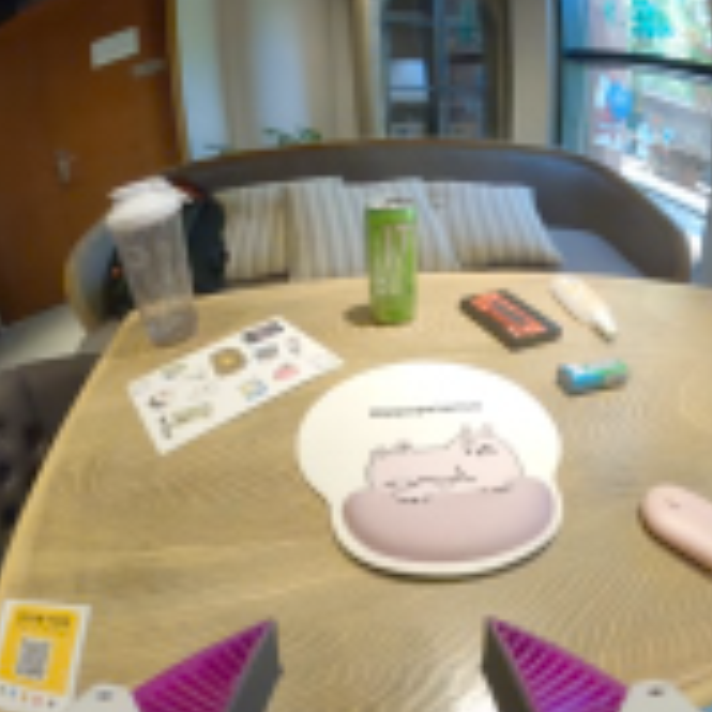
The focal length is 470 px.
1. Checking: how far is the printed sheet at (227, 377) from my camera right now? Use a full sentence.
The camera sees the printed sheet at (227, 377) at a depth of 50.2 cm.
